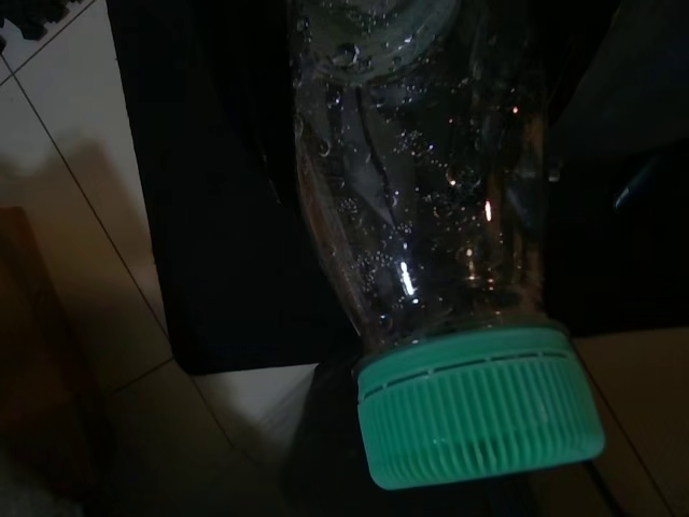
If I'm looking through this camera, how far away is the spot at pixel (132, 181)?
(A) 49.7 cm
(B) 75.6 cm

B

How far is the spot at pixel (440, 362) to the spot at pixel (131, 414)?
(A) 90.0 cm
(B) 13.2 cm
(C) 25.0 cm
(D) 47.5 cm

A

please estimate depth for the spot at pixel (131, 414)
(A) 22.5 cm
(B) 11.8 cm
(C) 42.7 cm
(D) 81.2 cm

D

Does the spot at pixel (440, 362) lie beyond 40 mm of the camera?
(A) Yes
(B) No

A

